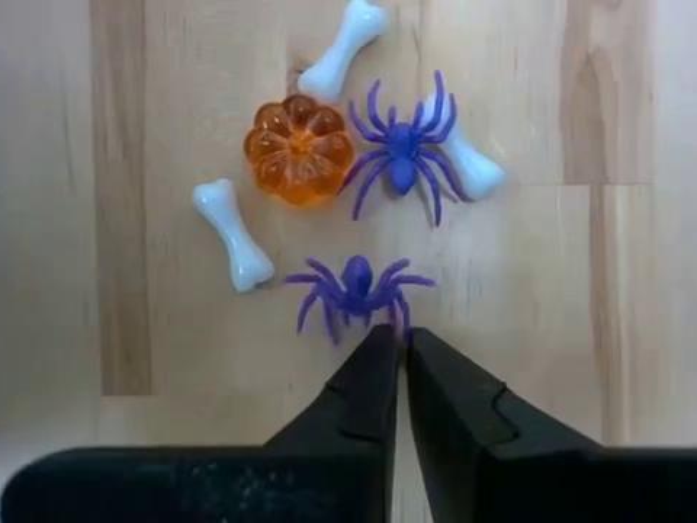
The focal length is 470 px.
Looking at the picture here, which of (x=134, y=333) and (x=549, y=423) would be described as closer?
(x=549, y=423)

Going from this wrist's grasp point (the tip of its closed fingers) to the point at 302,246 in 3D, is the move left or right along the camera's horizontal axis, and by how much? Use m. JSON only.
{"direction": "left", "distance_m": 0.023}

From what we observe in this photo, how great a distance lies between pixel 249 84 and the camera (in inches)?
4.24

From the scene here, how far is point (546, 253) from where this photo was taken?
0.362 feet

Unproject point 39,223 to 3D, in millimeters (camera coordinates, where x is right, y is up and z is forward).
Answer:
(-69, 9, 107)

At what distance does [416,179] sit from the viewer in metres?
0.109

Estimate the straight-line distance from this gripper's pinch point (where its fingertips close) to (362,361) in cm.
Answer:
2.5

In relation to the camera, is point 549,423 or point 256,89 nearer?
point 549,423

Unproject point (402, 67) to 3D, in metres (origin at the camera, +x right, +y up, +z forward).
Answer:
(0.013, 0.045, 0.108)

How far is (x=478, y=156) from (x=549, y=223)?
0.077 ft

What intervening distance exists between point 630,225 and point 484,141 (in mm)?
41

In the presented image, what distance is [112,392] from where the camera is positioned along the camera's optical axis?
0.354 ft

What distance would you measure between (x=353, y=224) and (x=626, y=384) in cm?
7.7

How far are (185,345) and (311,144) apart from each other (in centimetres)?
5.3

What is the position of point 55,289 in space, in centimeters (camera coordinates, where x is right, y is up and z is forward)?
(-6.6, -0.6, 10.7)

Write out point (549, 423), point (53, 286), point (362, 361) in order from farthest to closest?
point (53, 286), point (362, 361), point (549, 423)

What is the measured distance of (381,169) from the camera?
0.108 m

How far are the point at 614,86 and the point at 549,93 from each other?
16 millimetres

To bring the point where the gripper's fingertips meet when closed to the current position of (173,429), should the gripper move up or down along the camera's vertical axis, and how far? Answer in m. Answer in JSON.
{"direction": "down", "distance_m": 0.018}

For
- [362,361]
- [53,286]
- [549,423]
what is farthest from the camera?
[53,286]

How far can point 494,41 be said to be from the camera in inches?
4.30

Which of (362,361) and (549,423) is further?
(362,361)

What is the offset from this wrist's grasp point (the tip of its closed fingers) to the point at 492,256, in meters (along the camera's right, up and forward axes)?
(0.021, 0.021, 0.001)

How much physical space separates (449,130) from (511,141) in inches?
0.66

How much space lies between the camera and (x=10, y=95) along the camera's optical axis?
0.106 m

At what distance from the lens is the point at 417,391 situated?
9.0 centimetres

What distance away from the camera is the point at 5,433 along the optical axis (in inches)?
4.22
